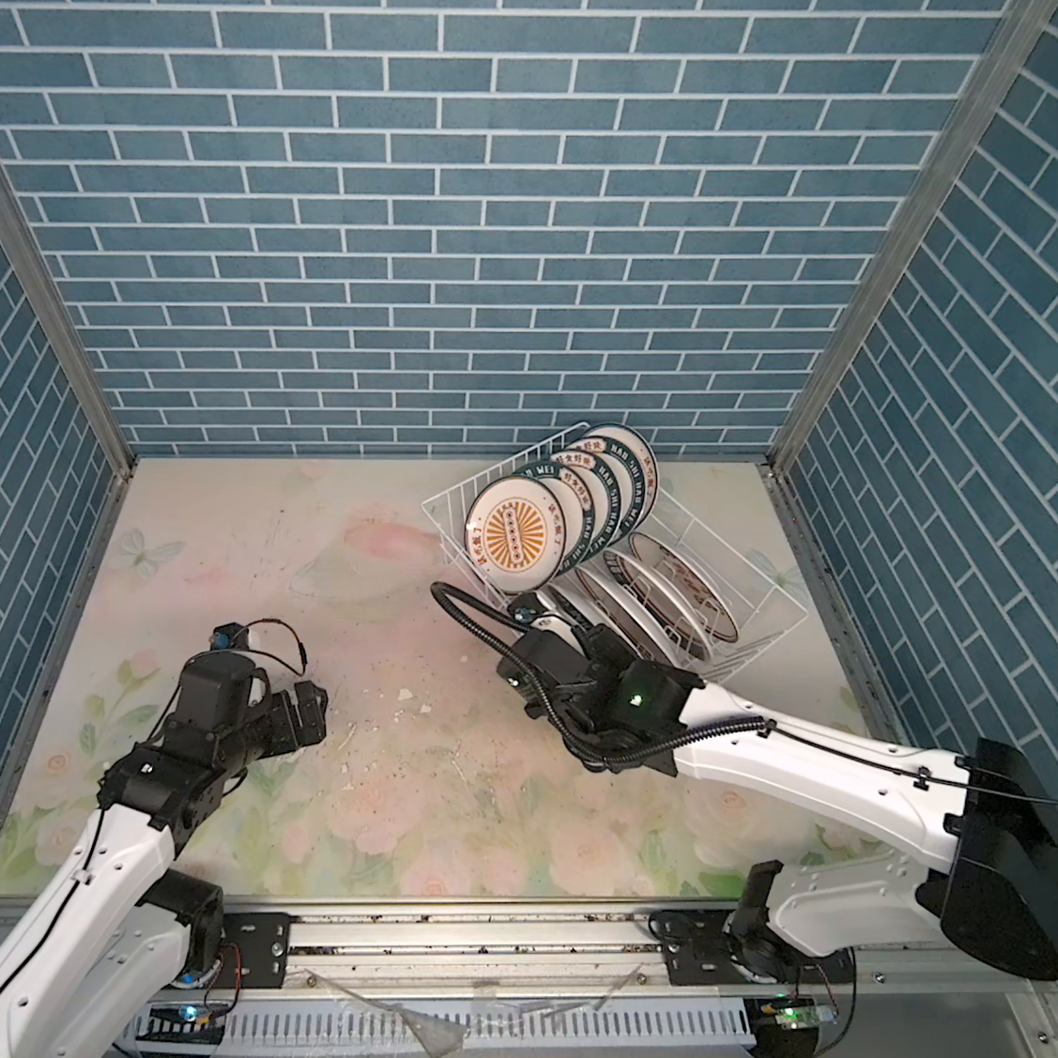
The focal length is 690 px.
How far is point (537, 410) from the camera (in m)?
1.185
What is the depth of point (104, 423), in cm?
118.2
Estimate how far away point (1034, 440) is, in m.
0.753
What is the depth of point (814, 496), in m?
1.188
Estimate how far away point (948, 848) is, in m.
0.428
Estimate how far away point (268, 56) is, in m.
0.787
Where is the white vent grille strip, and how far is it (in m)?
(691, 1022), 0.715 m
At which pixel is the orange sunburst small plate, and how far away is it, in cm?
(516, 530), 103.5 cm
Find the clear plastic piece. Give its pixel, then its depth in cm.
(434, 1035), 70.0 cm
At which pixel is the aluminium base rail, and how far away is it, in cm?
(247, 945), 74.7 cm
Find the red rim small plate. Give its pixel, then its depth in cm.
(651, 483), 102.9 cm
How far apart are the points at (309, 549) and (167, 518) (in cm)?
25.1
